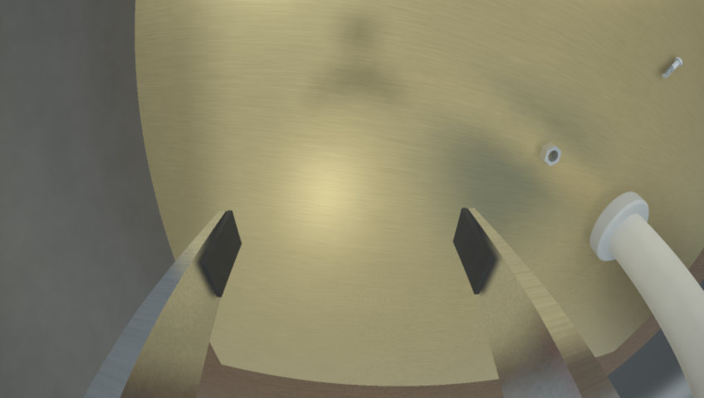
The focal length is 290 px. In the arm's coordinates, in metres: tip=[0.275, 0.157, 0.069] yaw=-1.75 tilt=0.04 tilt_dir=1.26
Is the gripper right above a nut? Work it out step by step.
Nut: at (553, 156)
Where the gripper would land: (352, 133)
Gap right in the picture ≈ 0.169 m
Gap up in the picture ≈ -0.007 m
Picture right, in the arm's axes = (cos(yaw), sin(yaw)) = (cos(-1.75), sin(-1.75)) = (-0.178, -0.984)
Picture up, in the arm's axes = (-sin(yaw), cos(yaw)) = (0.984, -0.178)
Move = gap right * picture right + gap up * picture up = 0.169 * (-0.178, -0.984) + (-0.007) * (0.984, -0.178) = (-0.037, -0.165) m
Goal = tip + move = (0.275, 0.157) + (-0.037, -0.165) = (0.238, -0.008) m
Distance to move = sqrt((-0.037)^2 + (-0.165)^2) = 0.169 m
Lined up (within 0.02 m)? 0.169 >= 0.02, so no
